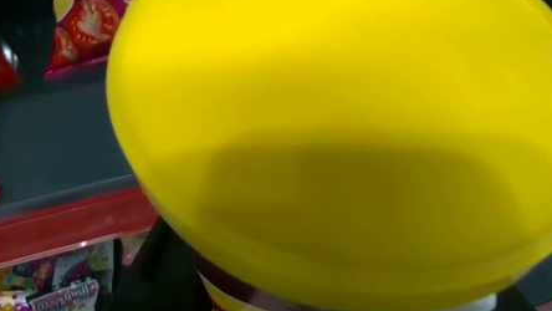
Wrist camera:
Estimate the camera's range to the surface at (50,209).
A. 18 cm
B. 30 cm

B. 30 cm

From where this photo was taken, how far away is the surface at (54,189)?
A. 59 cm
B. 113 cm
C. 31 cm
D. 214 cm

C. 31 cm

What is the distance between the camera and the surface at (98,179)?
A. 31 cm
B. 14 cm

A. 31 cm

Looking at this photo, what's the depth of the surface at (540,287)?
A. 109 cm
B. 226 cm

A. 109 cm

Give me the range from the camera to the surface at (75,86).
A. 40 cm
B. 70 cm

A. 40 cm

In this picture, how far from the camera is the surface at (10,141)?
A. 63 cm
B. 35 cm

B. 35 cm

